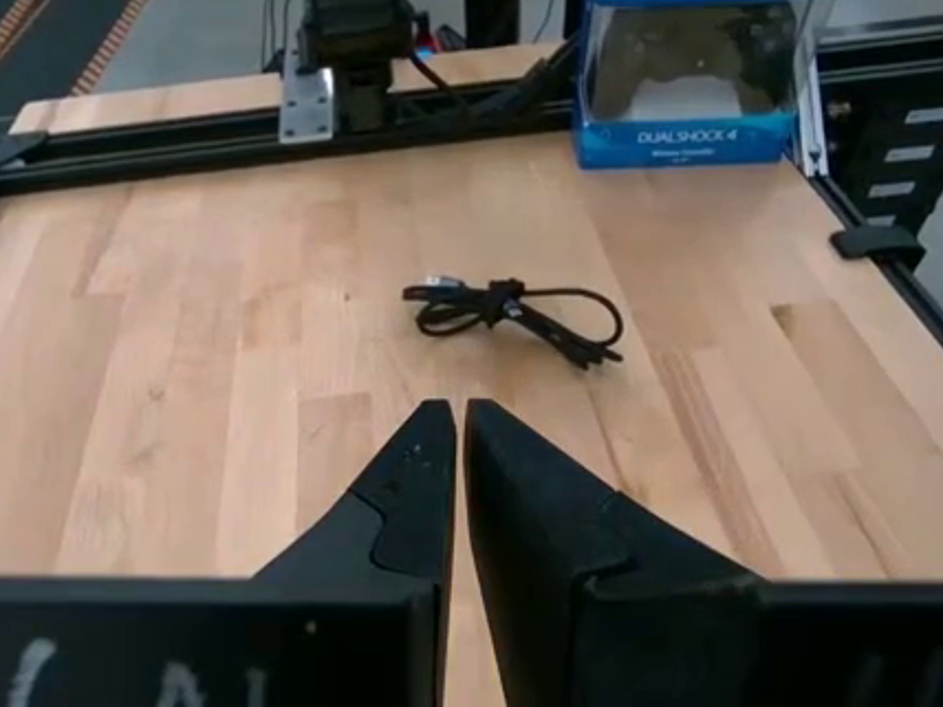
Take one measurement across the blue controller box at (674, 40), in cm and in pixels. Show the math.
True size ~ 17.3 cm
Edge pixels: (584, 40), (814, 40)
Apparent size = 814 - 584 = 230 px
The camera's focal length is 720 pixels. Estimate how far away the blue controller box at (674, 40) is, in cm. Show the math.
Depth = focal length * true size / apparent size = 720 * 17.3 / 230 = 54.2 cm
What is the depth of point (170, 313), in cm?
54.4
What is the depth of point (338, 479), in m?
0.43
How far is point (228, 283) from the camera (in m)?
0.56
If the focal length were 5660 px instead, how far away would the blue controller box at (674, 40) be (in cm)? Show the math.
Depth = focal length * true size / apparent size = 5660 * 17.3 / 230 = 425.7 cm
